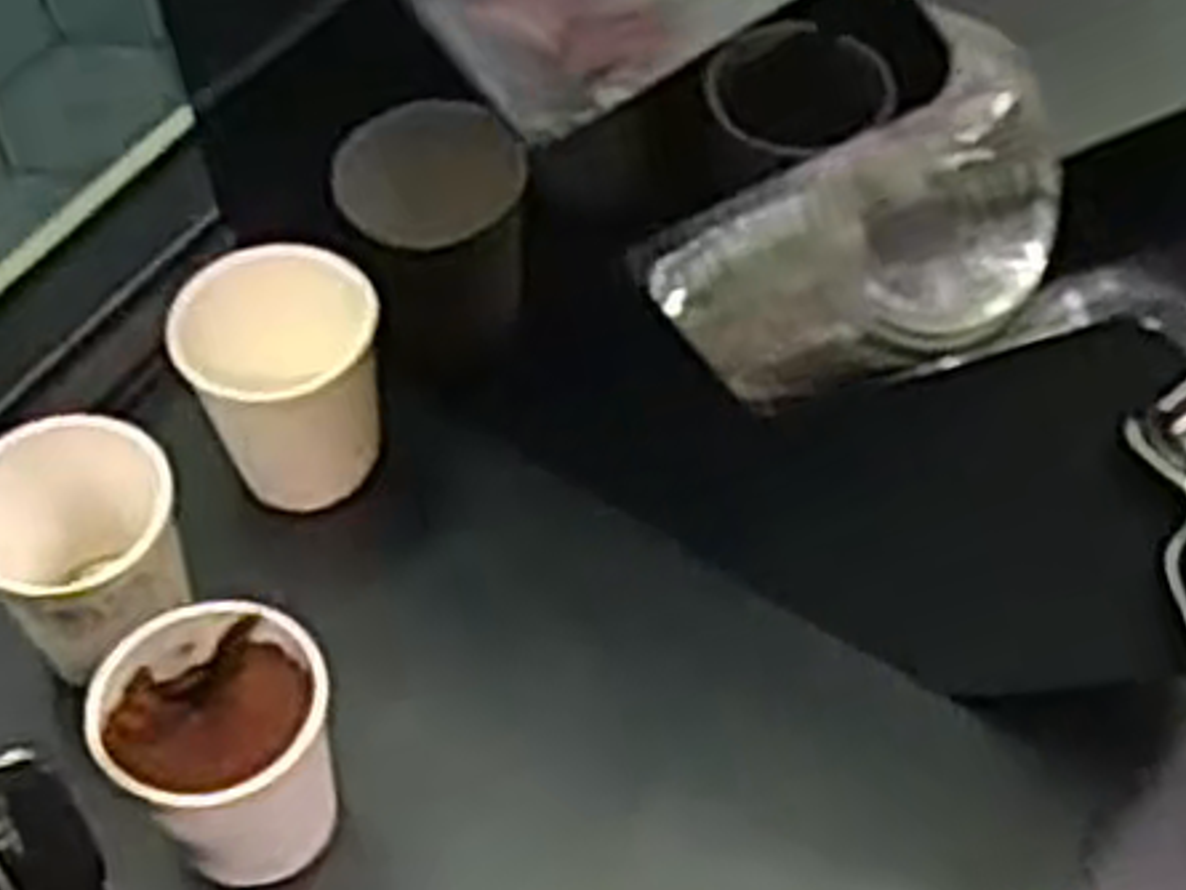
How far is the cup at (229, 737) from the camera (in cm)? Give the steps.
Edge pixels: (220, 600), (220, 887)
Actual size ≈ 9.0 cm
Apparent size = 887 − 600 = 287 px
Focal length ≈ 1950 px
Distance = focal length × actual size ÷ apparent size = 1950 × 9.0 ÷ 287 = 61.1 cm
